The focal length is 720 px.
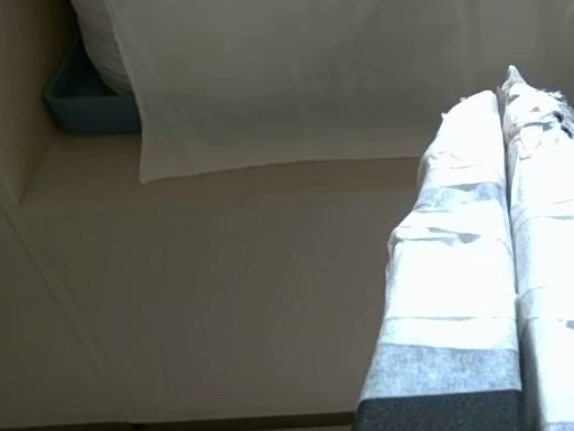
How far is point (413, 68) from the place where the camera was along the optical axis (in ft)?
1.901

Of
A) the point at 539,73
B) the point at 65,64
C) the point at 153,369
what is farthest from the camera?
the point at 153,369

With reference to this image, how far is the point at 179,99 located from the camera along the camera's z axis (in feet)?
2.057

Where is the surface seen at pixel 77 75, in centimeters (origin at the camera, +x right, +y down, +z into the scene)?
(-18.4, -12.8, 69.1)

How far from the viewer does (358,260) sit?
64.2cm

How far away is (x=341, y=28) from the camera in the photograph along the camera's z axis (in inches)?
22.67

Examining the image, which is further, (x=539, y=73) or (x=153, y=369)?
(x=153, y=369)

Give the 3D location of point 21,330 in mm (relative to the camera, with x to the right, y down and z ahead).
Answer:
(-244, 107, 761)

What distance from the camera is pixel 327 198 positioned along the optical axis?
1.945 ft

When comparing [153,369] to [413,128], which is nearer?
[413,128]

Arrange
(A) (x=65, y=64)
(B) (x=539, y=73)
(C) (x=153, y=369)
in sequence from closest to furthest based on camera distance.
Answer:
(B) (x=539, y=73)
(A) (x=65, y=64)
(C) (x=153, y=369)

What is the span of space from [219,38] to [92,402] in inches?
17.89

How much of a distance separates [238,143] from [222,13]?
111mm

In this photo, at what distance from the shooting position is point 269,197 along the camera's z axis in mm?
600

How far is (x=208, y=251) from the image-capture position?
653mm

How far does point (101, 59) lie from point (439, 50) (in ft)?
0.971

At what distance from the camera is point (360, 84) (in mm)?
599

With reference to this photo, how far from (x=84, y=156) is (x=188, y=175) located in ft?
0.328

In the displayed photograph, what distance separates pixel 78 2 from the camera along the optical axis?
62.7cm

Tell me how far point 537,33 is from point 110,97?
0.366 m

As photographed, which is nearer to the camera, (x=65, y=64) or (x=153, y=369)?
(x=65, y=64)

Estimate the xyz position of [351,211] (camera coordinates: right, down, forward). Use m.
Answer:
(0.055, -0.004, 0.599)

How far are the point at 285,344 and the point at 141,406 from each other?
20.4 cm
